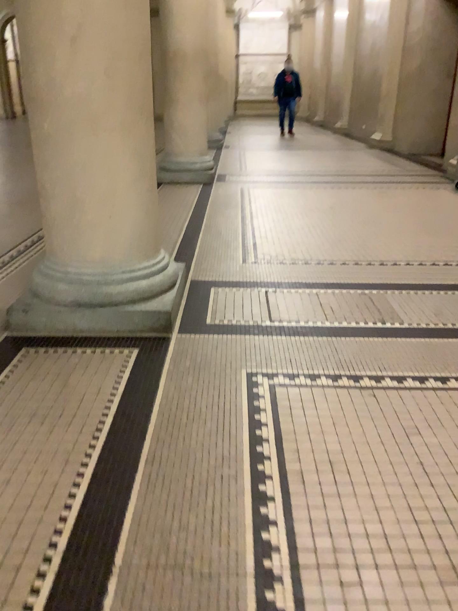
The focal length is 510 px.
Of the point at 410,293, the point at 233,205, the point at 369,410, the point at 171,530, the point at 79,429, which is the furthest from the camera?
the point at 233,205

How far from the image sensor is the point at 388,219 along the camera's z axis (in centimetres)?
437

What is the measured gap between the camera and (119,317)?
7.25ft

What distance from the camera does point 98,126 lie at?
6.67ft

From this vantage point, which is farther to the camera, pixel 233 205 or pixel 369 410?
pixel 233 205

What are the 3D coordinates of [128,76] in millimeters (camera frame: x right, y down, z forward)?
(-395, -884, 2020)

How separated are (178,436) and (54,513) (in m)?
0.42

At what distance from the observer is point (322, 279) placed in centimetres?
295

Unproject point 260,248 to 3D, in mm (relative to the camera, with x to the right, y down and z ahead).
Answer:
(222, -351, 3527)

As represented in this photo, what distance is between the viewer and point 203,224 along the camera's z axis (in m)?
4.09

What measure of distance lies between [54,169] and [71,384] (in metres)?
0.90

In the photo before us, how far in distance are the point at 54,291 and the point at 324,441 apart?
1.36m

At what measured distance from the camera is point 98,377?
6.22 feet

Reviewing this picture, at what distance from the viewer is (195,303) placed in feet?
8.46

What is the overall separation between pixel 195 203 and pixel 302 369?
305 centimetres

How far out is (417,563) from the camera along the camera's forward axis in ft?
3.82

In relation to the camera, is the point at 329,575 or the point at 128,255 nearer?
the point at 329,575

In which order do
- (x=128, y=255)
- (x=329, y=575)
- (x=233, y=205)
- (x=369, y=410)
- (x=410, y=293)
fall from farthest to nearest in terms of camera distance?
(x=233, y=205), (x=410, y=293), (x=128, y=255), (x=369, y=410), (x=329, y=575)

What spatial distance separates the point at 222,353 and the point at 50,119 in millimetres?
1162

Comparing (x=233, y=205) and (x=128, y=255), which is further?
(x=233, y=205)

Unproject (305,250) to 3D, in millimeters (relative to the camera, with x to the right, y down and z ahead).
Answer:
(533, -332, 3504)

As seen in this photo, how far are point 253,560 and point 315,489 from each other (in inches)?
11.4

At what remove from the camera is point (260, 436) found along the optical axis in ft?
5.18
